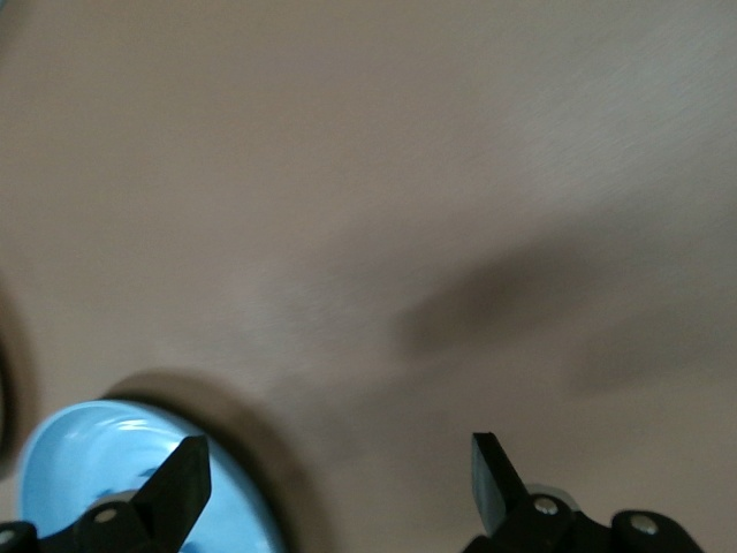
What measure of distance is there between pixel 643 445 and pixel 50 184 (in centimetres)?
32.2

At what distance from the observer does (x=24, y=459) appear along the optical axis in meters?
0.27

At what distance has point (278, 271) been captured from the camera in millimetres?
209

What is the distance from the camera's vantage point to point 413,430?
0.655 feet

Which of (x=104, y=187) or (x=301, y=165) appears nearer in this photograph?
(x=301, y=165)

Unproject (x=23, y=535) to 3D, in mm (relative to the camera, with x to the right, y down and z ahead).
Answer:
(-75, 56, 96)

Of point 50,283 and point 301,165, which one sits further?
point 50,283

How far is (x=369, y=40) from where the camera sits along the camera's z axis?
175 millimetres

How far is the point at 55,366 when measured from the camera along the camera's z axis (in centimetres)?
28.1

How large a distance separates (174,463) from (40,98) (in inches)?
9.04

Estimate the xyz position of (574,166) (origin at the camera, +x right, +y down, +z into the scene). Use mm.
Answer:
(72, -40, 158)

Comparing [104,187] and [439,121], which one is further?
[104,187]

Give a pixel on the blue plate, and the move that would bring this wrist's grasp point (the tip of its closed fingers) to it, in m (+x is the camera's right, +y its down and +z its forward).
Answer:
[69, 472], offset (-0.175, 0.060, 0.108)

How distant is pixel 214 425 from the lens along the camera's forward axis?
241 millimetres

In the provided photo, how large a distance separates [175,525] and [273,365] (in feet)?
0.33

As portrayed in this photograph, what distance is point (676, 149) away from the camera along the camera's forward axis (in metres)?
0.15

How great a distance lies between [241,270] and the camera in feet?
0.71

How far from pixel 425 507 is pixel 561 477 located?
6.3cm
